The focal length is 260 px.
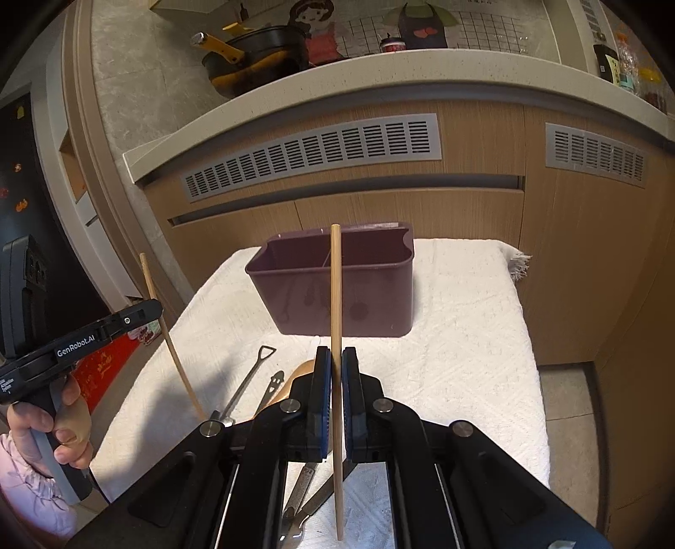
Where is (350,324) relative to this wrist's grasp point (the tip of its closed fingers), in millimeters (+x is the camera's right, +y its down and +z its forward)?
(15, 6, 170)

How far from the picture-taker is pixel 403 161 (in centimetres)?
38.7

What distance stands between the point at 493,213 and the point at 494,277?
0.13m

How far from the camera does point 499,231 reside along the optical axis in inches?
15.73

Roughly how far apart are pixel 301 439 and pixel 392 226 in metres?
0.26

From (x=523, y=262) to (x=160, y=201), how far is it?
0.92 metres

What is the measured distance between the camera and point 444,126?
327mm

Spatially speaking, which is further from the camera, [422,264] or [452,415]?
[422,264]

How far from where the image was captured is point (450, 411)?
0.21 metres

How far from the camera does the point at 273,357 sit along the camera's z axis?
0.31 m

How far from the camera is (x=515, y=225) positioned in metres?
0.38

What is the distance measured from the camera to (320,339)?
0.32 meters

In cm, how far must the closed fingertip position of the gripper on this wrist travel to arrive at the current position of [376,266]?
12.8

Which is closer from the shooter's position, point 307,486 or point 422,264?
point 307,486

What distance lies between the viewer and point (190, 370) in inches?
12.53

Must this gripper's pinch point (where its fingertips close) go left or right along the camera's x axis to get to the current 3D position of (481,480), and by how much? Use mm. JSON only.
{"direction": "right", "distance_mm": 36}

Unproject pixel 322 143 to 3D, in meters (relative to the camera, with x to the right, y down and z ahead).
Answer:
(-0.025, -0.250, 0.404)

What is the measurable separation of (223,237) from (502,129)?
0.65m

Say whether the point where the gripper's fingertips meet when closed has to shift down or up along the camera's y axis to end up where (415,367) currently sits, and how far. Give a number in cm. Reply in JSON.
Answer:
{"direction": "down", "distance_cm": 5.0}

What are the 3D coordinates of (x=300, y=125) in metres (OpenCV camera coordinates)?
(-0.063, -0.284, 0.391)

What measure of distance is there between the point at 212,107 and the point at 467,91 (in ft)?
3.20

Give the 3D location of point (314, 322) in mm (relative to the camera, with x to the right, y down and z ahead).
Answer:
(-27, 42, 310)

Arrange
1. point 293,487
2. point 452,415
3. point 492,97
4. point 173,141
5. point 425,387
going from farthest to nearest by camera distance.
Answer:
point 173,141
point 492,97
point 425,387
point 452,415
point 293,487

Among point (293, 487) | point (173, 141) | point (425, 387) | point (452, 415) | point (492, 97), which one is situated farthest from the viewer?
point (173, 141)

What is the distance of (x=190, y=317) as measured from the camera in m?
0.42

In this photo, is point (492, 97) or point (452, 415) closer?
point (452, 415)

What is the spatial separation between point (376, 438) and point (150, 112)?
98.5 cm
